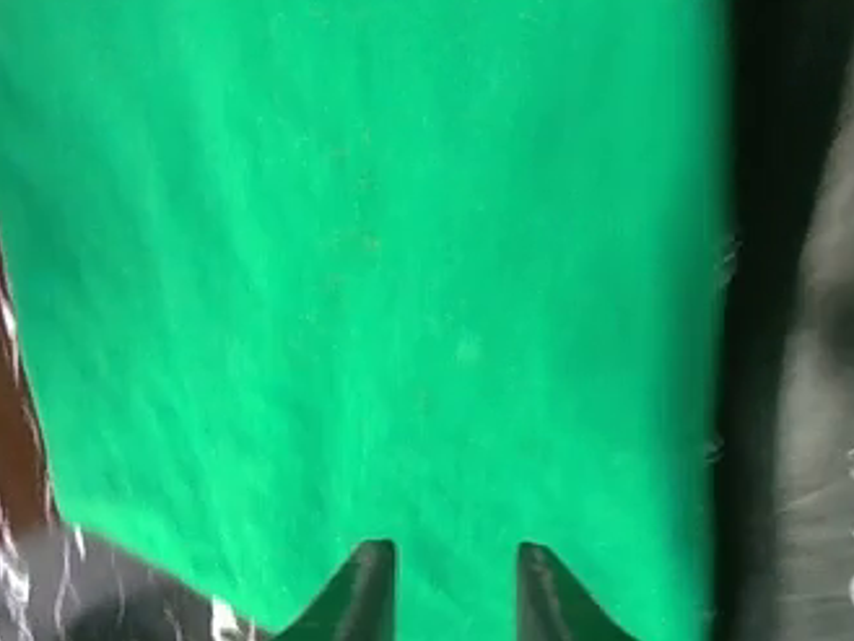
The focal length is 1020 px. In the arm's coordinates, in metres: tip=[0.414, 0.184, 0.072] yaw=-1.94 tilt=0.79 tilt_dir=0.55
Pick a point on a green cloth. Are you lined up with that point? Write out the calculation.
Green cloth: at (346, 86)
Where the gripper would land, going straight down: (609, 457)
Gap right in the image ≈ -0.056 m
Gap up in the image ≈ 0.059 m
Image right, in the arm's axes = (cos(yaw), sin(yaw)) = (cos(-1.94), sin(-1.94)) = (-0.361, -0.933)
Image up, in the arm's axes = (-sin(yaw), cos(yaw)) = (0.933, -0.361)
Move = gap right × image right + gap up × image up = -0.056 × (-0.361, -0.933) + 0.059 × (0.933, -0.361) = (0.075, 0.031) m
Target = tip + move = (0.414, 0.184) + (0.075, 0.031) = (0.489, 0.215) m
Length of the move = √(0.075² + 0.031²) = 0.081 m
Lined up (within 0.02 m)? 0.081 ≥ 0.02, so no
